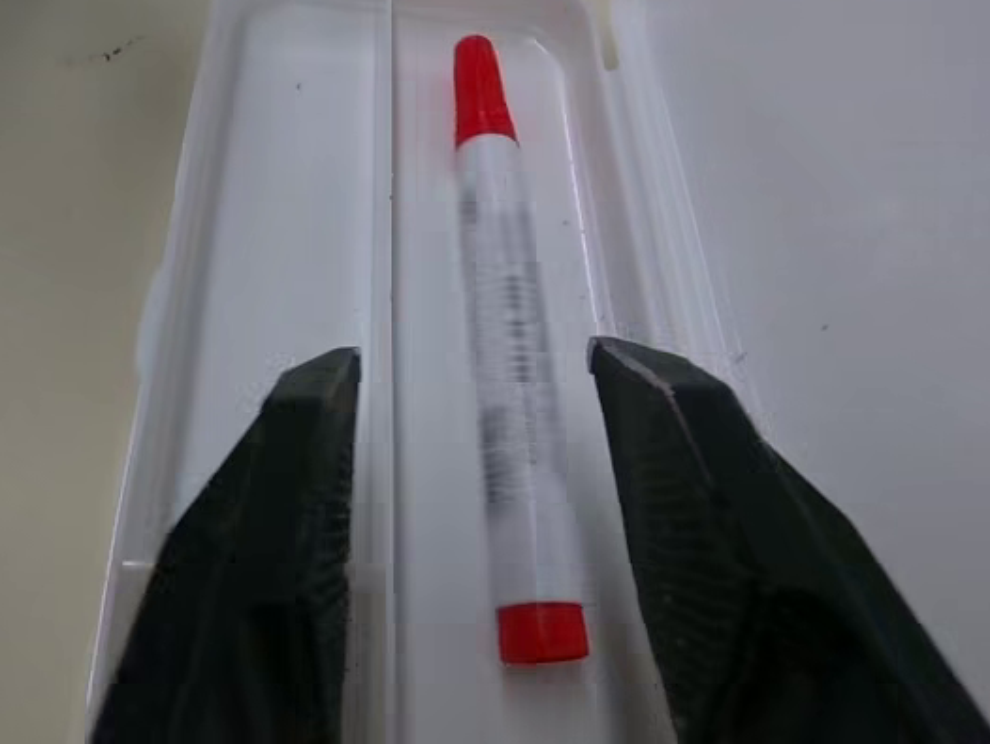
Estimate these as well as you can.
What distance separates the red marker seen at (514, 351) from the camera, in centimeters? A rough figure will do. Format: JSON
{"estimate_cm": 13}
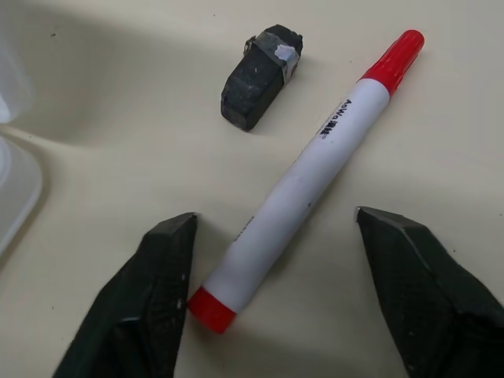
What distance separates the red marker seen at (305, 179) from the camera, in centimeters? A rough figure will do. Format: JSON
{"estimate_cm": 10}
